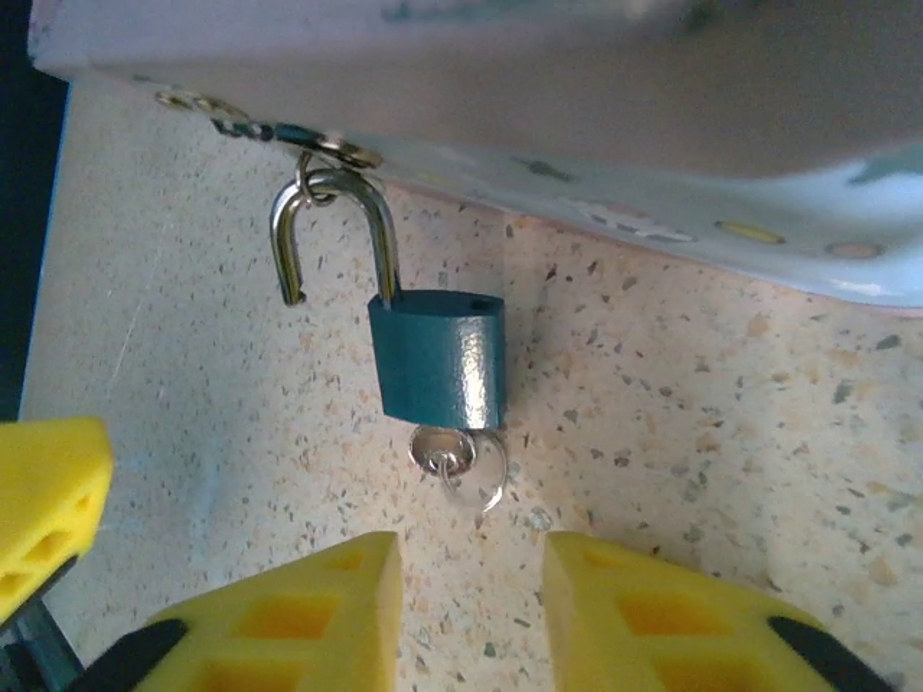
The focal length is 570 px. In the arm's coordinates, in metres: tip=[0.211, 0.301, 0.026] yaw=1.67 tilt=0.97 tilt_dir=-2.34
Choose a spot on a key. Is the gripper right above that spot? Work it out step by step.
Key: pixel (440, 450)
Spot straight below the gripper: (536, 551)
Gap right in the picture ≈ -0.023 m
Gap up in the picture ≈ 0.019 m
Picture right, in the arm's axes = (cos(yaw), sin(yaw)) = (cos(1.67), sin(1.67)) = (-0.099, 0.995)
Picture up, in the arm's axes = (-sin(yaw), cos(yaw)) = (-0.995, -0.099)
Move = gap right * picture right + gap up * picture up = -0.023 * (-0.099, 0.995) + 0.019 * (-0.995, -0.099) = (-0.017, -0.025) m
New position = tip + move = (0.211, 0.301) + (-0.017, -0.025) = (0.194, 0.276) m
Length of the move = sqrt((-0.017)^2 + (-0.025)^2) = 0.030 m
Lined up (within 0.02 m)? 0.030 >= 0.02, so no
